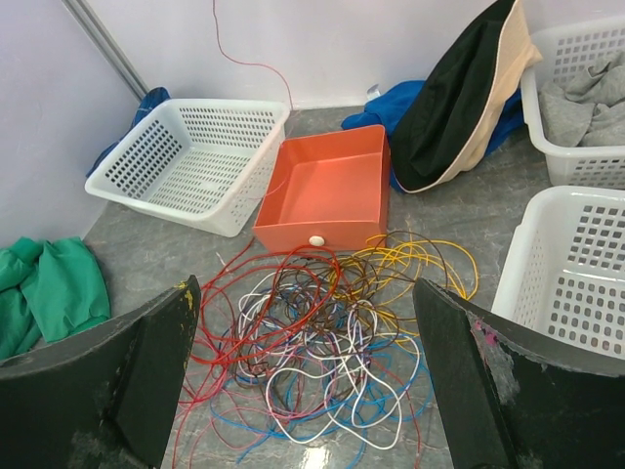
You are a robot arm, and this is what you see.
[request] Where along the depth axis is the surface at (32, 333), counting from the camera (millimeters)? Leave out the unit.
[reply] 637
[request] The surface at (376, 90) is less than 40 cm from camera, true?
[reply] No.
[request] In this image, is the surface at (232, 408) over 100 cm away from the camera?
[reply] No.
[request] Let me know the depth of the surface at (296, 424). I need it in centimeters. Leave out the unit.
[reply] 43.2
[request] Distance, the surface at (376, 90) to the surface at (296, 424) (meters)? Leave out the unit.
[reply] 0.588
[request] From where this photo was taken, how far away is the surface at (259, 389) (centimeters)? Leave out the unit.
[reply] 47.1
